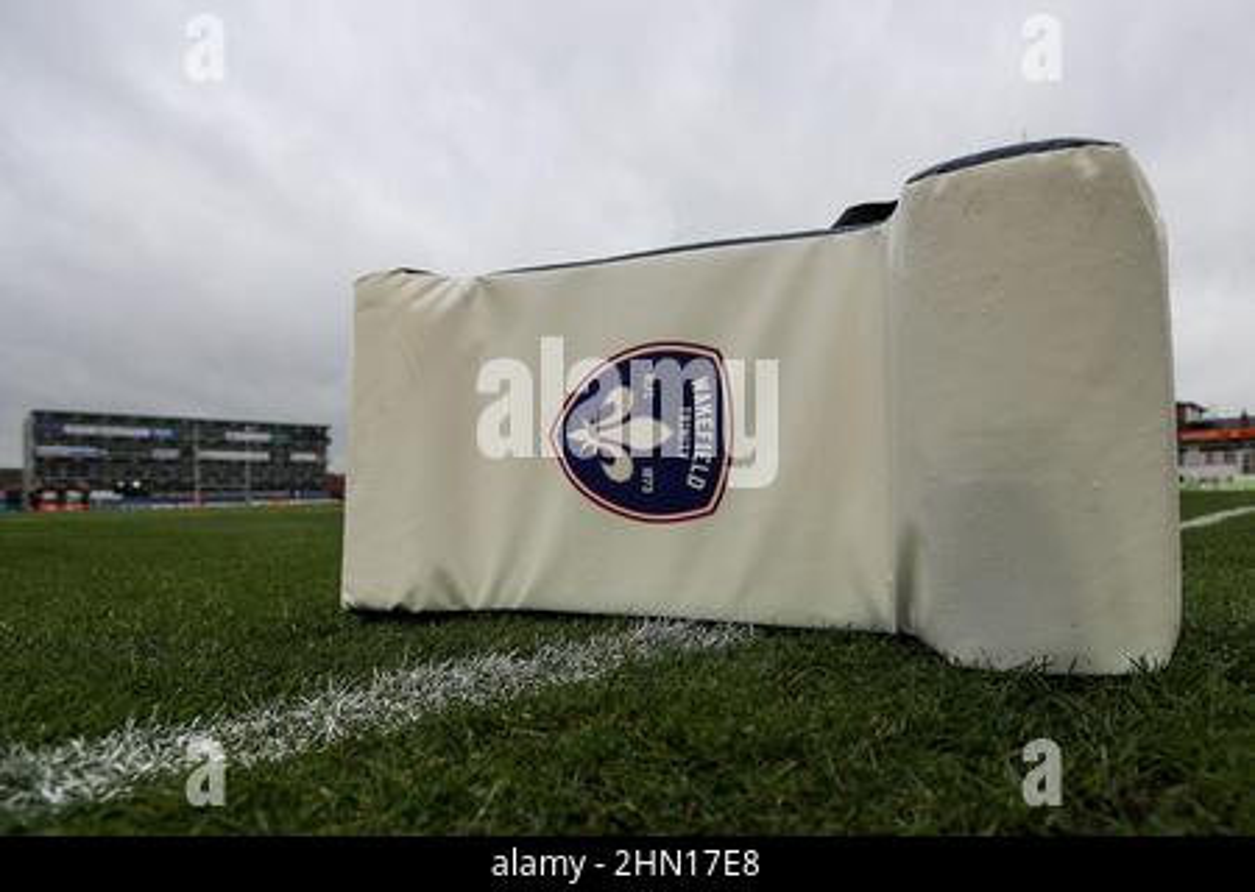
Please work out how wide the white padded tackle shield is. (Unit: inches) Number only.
16.4
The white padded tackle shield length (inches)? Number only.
34.6
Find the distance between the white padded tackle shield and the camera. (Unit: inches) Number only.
36.7
